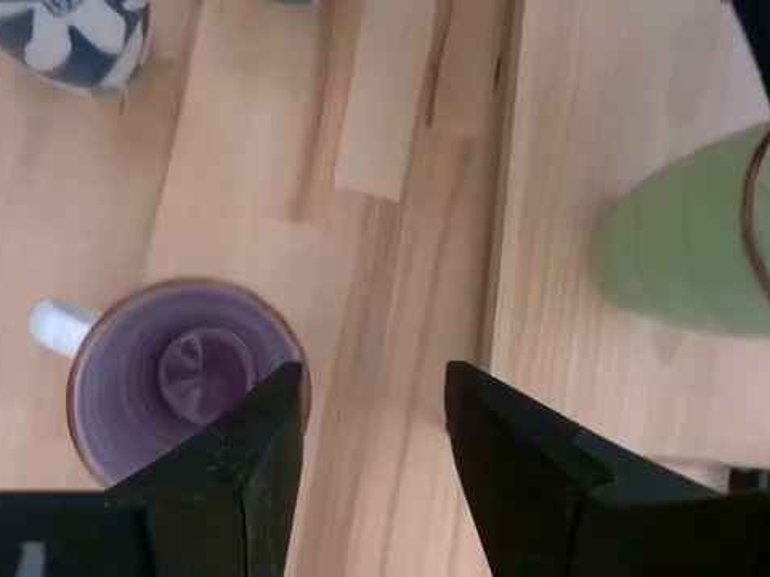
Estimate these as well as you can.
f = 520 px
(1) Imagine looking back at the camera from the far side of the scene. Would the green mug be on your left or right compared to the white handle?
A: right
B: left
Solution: B
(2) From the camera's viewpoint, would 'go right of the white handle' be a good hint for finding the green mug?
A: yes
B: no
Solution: A
